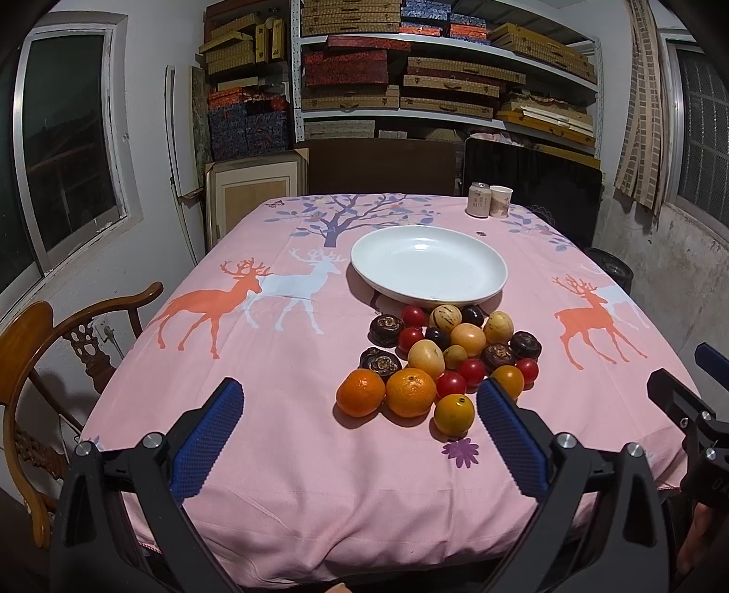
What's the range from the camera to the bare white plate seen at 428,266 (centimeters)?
around 47.9 cm
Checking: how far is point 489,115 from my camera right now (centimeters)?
around 126.2 cm
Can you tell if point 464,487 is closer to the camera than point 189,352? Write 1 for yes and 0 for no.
1
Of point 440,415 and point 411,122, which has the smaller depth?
point 440,415
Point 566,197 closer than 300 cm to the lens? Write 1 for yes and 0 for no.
1
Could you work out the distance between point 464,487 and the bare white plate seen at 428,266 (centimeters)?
around 36.1 cm
